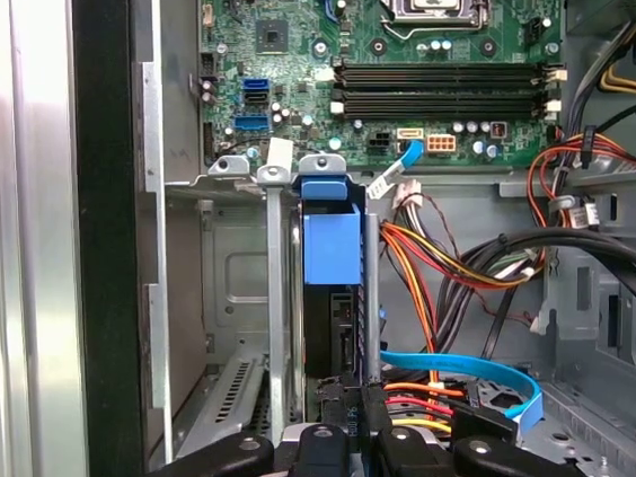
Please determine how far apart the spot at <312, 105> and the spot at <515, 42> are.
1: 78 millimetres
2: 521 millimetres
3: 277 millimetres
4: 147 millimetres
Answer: 4
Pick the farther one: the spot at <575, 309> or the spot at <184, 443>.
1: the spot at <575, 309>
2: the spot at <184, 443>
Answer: 1
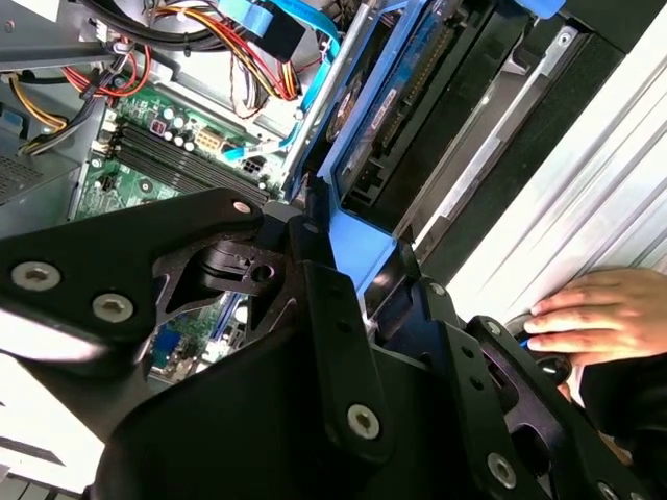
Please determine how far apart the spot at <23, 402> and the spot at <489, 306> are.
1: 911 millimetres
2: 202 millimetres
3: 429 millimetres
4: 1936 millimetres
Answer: 3
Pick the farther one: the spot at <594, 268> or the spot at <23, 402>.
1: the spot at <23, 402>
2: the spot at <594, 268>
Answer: 2
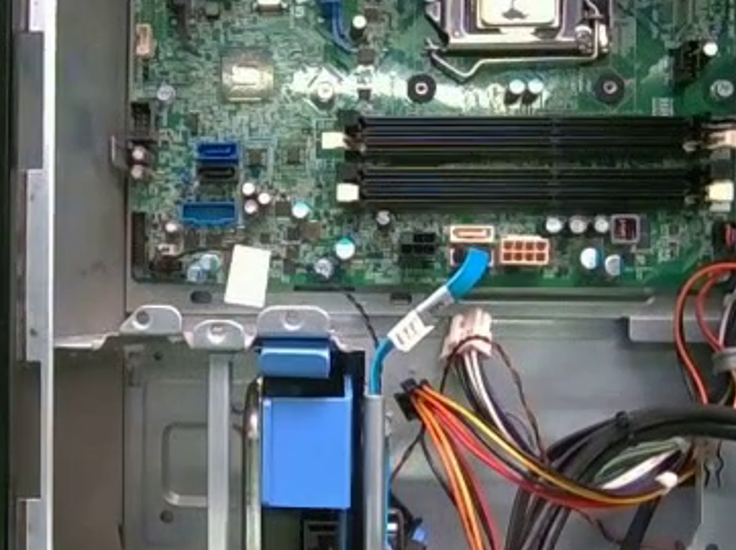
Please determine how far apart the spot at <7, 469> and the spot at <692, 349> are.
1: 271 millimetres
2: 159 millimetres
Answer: 1
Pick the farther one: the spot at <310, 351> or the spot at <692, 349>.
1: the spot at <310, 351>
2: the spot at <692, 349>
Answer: 2
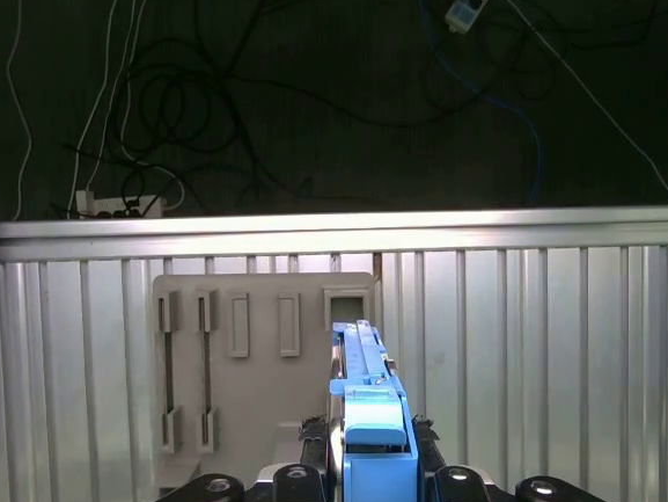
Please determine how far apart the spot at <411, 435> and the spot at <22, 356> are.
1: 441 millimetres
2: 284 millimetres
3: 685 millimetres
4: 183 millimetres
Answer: 1
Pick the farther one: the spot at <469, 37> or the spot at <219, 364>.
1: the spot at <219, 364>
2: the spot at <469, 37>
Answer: 2
